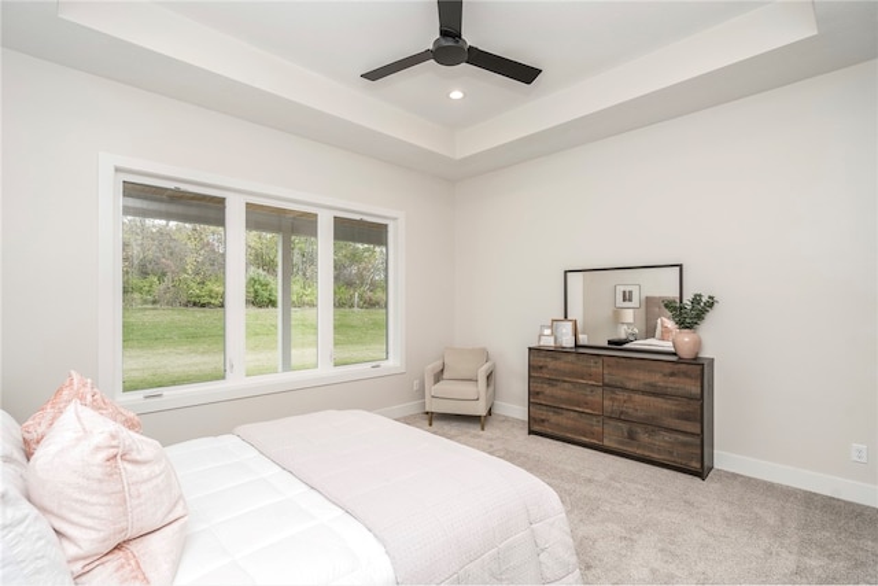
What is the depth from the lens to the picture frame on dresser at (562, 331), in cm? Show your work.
Edge pixels: (564, 319), (564, 347)
Real size across the line of sight: about 26.9 cm
Size in the image = 347 - 319 = 28 px
Focal length: about 430 px
Depth = focal length * real size / size in the image = 430 * 26.9 / 28 = 413.1 cm
